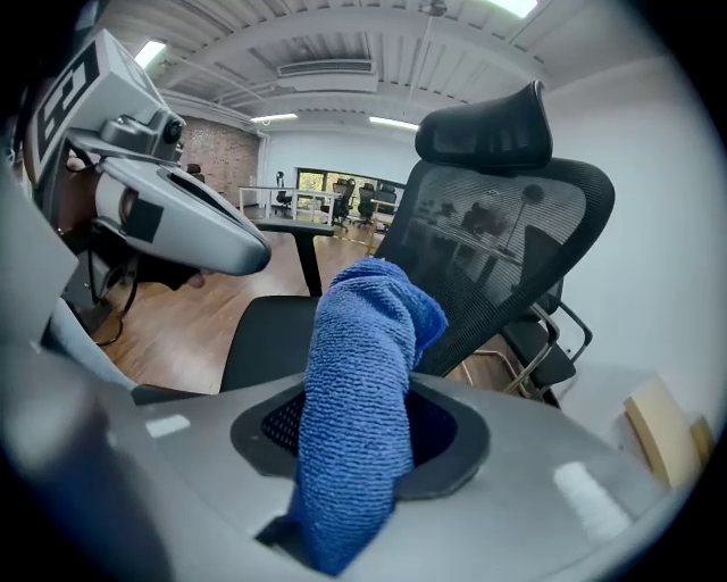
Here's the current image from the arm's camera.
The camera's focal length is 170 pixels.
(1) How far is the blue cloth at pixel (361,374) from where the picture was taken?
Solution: Approx. 49 millimeters
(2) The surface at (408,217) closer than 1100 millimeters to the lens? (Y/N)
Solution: Y
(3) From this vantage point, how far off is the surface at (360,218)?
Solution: Approx. 4598 millimeters
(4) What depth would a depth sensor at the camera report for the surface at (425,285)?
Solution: Approx. 362 millimeters
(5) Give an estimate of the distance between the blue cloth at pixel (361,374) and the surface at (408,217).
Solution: Approx. 500 millimeters
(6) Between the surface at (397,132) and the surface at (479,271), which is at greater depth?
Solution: The surface at (397,132)
